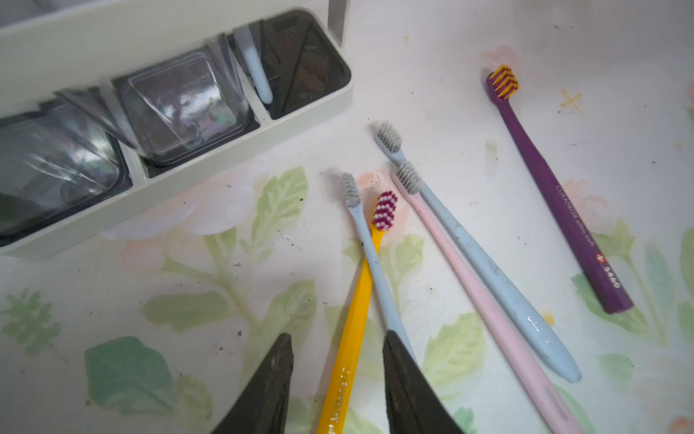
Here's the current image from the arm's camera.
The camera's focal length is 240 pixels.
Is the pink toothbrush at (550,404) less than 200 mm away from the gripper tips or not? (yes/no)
yes

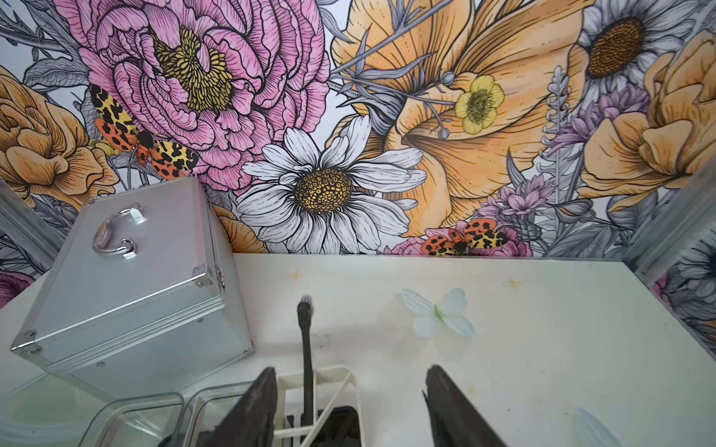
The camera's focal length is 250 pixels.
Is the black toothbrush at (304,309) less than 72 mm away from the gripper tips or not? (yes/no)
no

